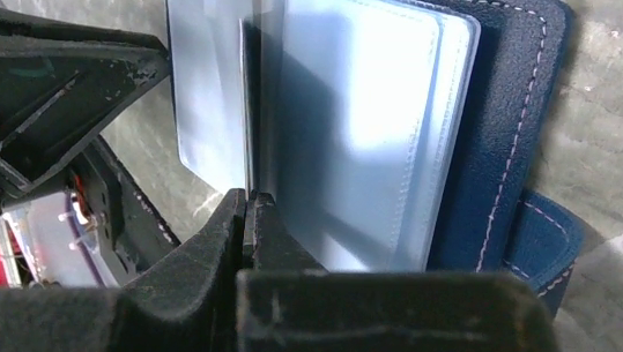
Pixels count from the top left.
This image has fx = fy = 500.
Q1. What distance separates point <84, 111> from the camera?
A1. 21.2cm

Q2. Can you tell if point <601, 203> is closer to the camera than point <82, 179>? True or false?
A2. true

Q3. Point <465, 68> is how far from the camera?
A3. 10.8cm

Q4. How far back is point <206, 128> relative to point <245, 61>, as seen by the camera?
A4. 3.8cm

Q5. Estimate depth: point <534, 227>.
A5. 11.5cm

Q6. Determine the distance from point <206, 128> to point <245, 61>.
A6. 4.7cm

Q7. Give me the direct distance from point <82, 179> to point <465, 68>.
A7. 35.4cm

